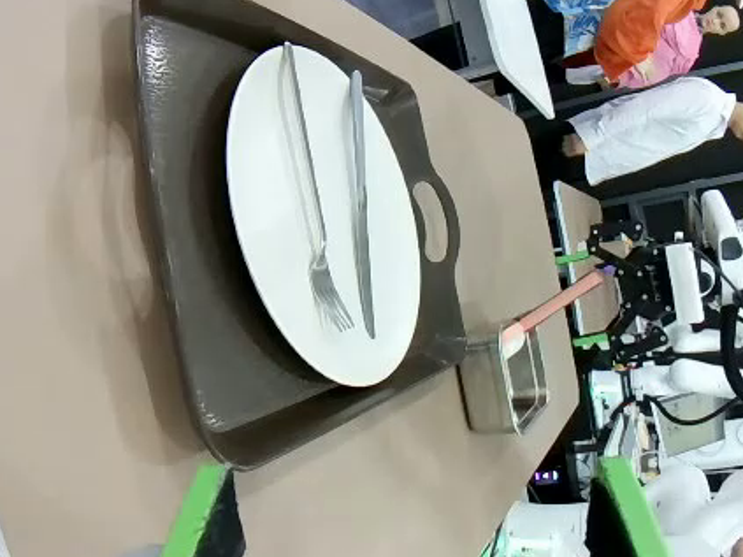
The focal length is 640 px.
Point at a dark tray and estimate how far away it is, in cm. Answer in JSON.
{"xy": [260, 403], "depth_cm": 37.7}
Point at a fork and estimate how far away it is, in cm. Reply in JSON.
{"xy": [327, 299], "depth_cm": 44.7}
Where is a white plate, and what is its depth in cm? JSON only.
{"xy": [264, 194], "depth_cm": 39.3}
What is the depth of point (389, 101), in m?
0.614
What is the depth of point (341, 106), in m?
0.503
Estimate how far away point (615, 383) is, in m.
2.241
